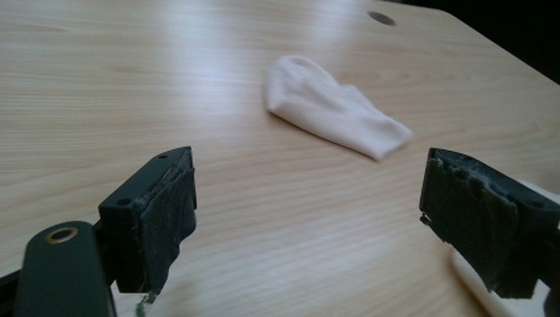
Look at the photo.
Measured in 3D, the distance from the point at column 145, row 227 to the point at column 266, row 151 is 13cm.
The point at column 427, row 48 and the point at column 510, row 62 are 19cm apart.
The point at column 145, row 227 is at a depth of 7cm.
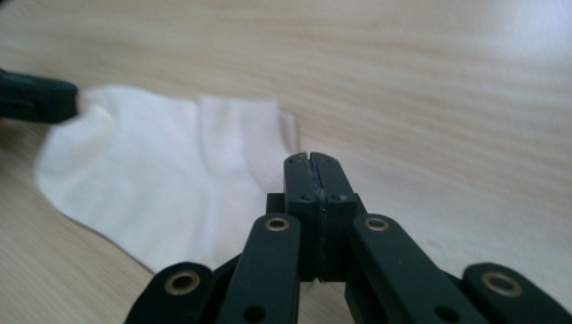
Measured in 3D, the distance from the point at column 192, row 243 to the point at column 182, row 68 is 13cm.
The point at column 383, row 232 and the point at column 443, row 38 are 13cm apart.
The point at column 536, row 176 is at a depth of 11cm.
